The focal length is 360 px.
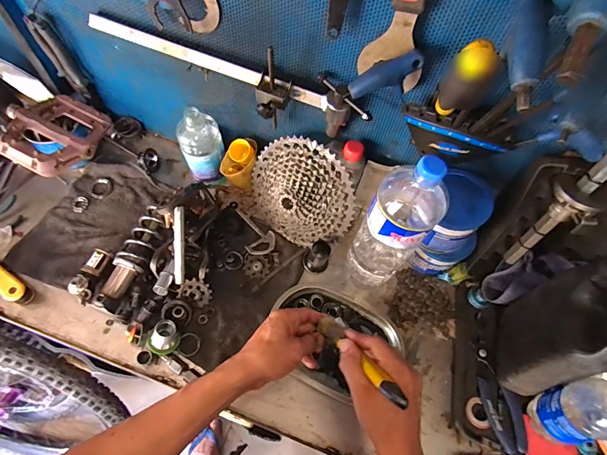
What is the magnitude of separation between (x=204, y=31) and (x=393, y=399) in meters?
0.521

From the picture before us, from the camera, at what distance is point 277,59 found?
1.657 ft

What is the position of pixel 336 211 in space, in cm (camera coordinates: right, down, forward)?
(5.4, -2.6, 59.3)

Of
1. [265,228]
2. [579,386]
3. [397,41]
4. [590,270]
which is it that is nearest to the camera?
[397,41]

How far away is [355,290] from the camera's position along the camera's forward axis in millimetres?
643

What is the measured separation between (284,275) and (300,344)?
206mm

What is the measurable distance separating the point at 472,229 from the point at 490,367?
0.211m

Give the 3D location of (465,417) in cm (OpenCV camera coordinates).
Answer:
(23.3, 27.3, 51.8)

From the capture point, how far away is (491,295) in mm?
584

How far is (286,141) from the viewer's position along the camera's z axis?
23.23 inches

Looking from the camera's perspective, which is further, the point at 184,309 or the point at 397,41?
the point at 184,309

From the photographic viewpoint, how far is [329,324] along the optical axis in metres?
0.501

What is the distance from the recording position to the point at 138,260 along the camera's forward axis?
606 millimetres

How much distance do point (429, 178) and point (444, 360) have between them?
356 mm

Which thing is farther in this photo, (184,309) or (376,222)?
(184,309)

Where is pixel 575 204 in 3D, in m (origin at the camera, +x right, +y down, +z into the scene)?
(0.330, -0.028, 0.437)

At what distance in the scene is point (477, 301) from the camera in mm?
594

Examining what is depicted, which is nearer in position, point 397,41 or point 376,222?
point 397,41

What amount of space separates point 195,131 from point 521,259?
562 millimetres

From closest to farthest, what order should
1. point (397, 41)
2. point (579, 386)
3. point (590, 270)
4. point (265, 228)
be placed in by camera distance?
point (397, 41), point (590, 270), point (579, 386), point (265, 228)

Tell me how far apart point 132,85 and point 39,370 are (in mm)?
646

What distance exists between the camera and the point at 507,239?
0.584 meters

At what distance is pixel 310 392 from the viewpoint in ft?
1.842
